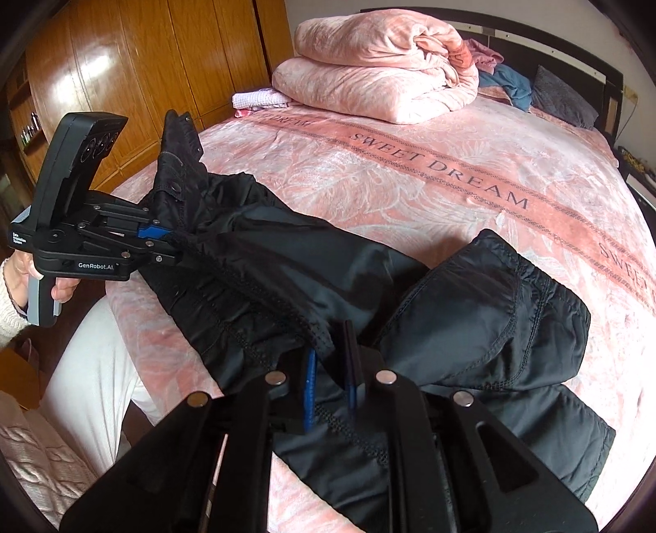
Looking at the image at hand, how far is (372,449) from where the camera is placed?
0.155 meters

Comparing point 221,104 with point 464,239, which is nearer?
point 464,239

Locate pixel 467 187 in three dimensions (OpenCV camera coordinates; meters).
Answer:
(0.238, -0.141, 0.375)

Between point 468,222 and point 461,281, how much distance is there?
18.5 centimetres

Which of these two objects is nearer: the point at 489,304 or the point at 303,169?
the point at 489,304

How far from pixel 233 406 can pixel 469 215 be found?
0.374 meters

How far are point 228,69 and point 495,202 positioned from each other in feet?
7.514

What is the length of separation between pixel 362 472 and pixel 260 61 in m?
2.662

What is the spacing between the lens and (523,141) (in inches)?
20.39

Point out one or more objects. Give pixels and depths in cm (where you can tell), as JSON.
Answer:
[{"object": "brown wooden wardrobe", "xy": [123, 82]}, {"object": "folded pink fluffy quilt", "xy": [386, 66], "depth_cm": 53.5}]

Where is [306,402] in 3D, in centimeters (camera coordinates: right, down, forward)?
(-0.8, 4.3, 7.3)

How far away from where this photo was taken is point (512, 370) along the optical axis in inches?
6.58

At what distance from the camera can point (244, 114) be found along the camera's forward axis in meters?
0.909

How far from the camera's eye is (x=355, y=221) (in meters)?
0.347

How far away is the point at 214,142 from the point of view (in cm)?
68.1

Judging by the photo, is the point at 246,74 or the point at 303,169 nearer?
the point at 303,169

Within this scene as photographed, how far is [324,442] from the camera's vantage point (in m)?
0.165

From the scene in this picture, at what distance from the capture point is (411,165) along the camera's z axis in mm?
433
